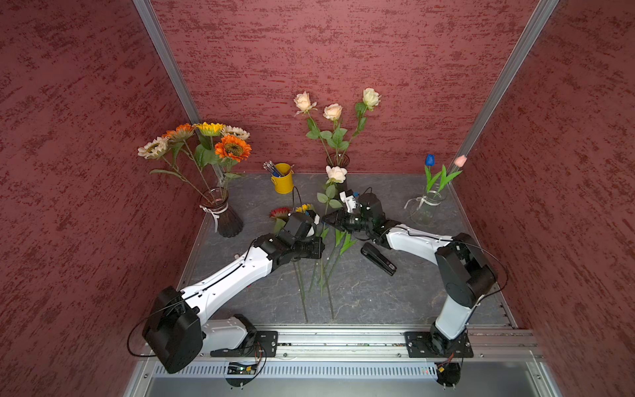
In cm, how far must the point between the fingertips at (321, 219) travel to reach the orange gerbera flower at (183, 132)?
52.9
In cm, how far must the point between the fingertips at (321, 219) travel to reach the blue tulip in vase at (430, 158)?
46.0
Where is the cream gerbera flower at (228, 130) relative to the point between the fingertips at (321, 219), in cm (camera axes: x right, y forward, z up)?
-31.2, -6.3, 30.5
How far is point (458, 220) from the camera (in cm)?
107.7
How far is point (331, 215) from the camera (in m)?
0.838
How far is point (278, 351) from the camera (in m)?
0.755
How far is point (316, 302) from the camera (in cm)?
84.4
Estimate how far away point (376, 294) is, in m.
0.860
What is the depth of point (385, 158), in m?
1.196
